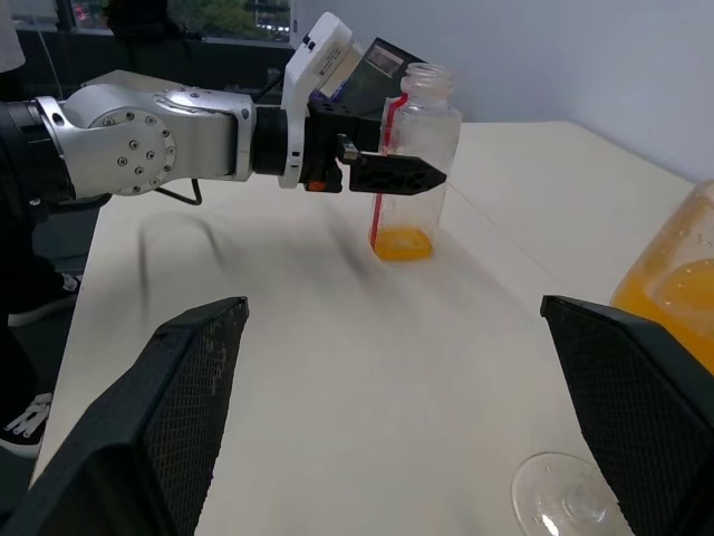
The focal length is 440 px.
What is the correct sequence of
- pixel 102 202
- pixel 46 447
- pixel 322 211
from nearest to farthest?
pixel 46 447
pixel 102 202
pixel 322 211

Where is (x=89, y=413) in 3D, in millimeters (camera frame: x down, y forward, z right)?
(20, 62, -36)

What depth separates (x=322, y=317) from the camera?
319mm

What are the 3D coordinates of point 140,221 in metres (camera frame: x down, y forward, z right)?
(-0.043, 0.392, -0.186)

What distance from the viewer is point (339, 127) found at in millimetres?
315

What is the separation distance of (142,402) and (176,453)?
11 millimetres

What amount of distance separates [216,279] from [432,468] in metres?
0.203

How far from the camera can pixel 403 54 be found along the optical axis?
2.912 ft

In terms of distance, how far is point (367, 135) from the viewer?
33.0 centimetres

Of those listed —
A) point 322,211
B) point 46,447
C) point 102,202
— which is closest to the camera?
point 46,447

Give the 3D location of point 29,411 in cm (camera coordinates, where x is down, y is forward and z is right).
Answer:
(29.2, 90.5, -65.7)

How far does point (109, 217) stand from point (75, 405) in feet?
0.680

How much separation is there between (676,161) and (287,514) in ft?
2.507

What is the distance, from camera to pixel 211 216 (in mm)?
412

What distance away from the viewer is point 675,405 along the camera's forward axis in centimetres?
6.3

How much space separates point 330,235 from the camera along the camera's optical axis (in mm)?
410

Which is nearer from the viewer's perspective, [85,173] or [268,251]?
[85,173]

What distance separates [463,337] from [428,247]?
0.337ft

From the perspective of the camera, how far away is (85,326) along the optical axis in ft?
0.941

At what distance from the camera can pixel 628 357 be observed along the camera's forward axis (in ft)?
0.242

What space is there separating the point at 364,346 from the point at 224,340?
0.220 m
